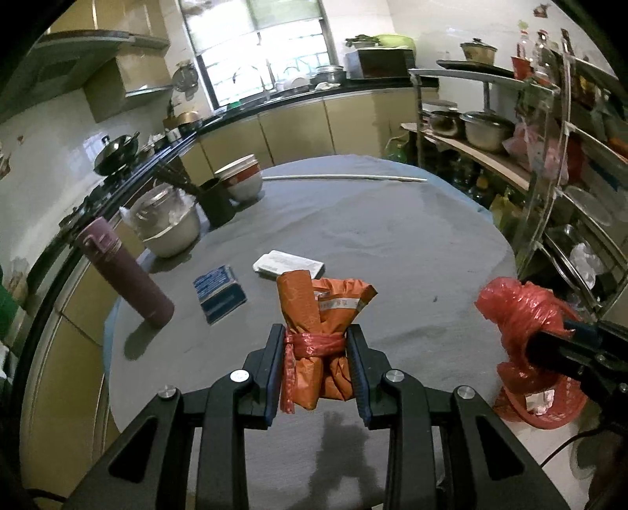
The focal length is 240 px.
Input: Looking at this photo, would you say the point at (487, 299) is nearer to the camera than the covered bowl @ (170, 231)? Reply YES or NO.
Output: YES.
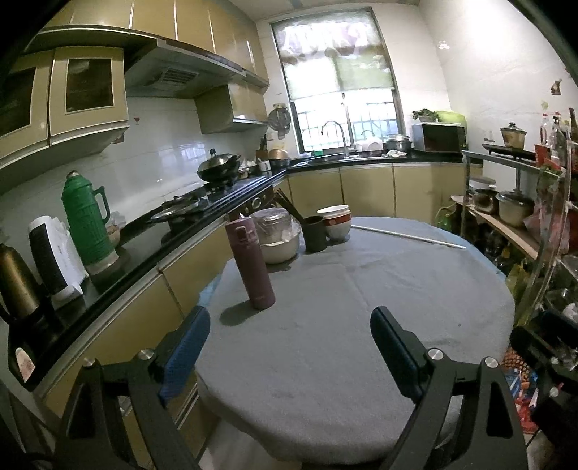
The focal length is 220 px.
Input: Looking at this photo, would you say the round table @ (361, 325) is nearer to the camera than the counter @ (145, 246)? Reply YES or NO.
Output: YES.
